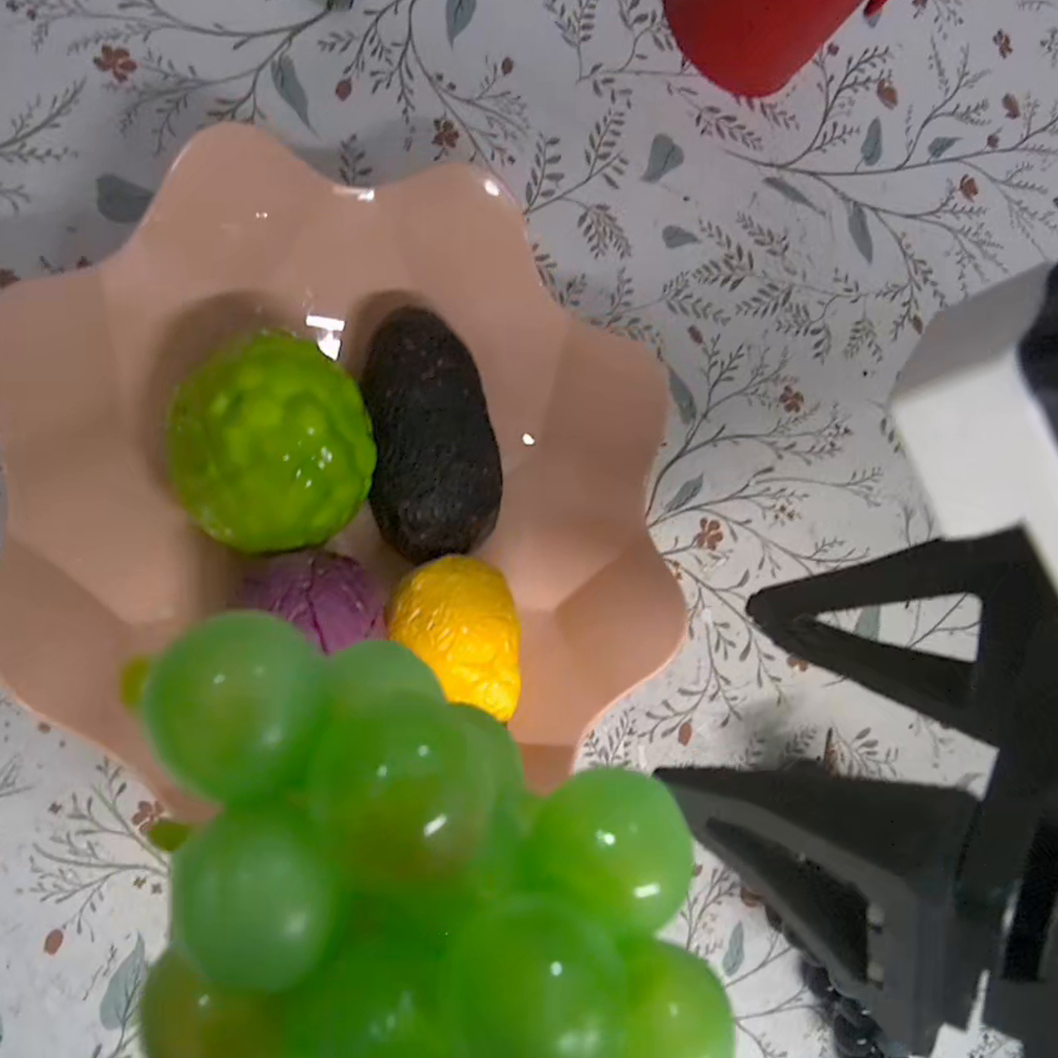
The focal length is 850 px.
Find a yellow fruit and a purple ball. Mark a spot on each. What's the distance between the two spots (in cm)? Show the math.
Yellow fruit: at (451, 617), depth ≈ 30.0 cm
Purple ball: at (310, 586), depth ≈ 28.2 cm
Gap across the image ≈ 4.7 cm
Depth gap = 30.0 - 28.2 = 1.8 cm
Straight-line distance = √(gap across the image² + depth gap²) = √(4.7² + 1.8²) = 5.0 cm
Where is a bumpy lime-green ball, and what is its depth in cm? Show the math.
Location: (269, 435)
Opposite edges: (169, 462), (368, 424)
Size in pixels = √((368 - 169)² + (462 - 424)²) = 203 px
Actual size ≈ 6.6 cm
Distance = focal length × actual size / size in pixels = 850 × 6.6 / 203 = 27.6 cm
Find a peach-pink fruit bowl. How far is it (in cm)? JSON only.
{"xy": [260, 247], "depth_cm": 31.2}
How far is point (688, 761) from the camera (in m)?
0.40
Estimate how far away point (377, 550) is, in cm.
34.7
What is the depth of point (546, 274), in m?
0.40
